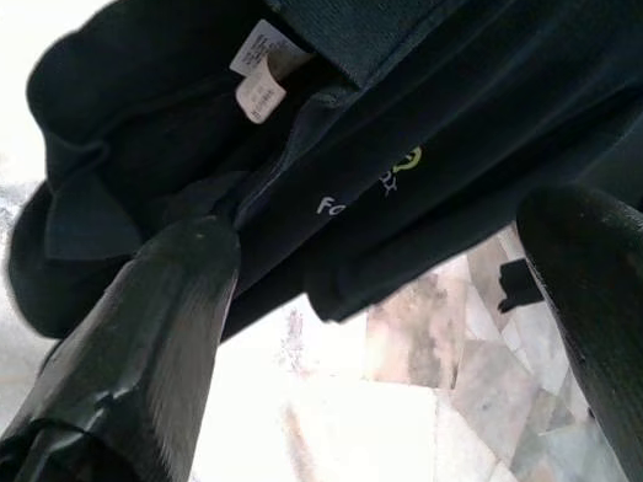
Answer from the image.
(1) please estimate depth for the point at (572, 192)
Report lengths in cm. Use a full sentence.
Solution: From where the picture was taken, the point at (572, 192) is about 9.8 centimetres away.
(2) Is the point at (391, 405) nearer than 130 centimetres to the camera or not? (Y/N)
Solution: Y
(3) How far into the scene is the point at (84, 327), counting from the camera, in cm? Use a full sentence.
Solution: Measured from the camera, the point at (84, 327) is 6.1 centimetres away.
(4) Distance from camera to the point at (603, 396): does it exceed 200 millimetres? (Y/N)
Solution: N
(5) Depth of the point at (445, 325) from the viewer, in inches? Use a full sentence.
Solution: The depth of the point at (445, 325) is 49.9 inches.
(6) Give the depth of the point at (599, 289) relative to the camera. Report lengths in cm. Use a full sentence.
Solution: Seen from the camera, the point at (599, 289) lies at a depth of 7.7 centimetres.
